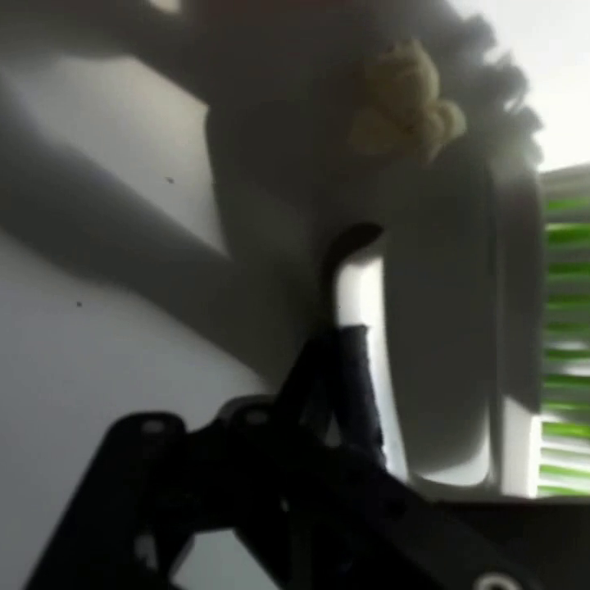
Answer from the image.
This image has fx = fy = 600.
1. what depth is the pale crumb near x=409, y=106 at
Approx. 12.7 centimeters
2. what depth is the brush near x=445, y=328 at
Approx. 15.4 centimeters
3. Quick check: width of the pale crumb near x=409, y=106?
Approx. 2.2 centimeters
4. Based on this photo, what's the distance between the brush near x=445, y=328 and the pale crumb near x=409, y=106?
Approx. 5.7 centimeters
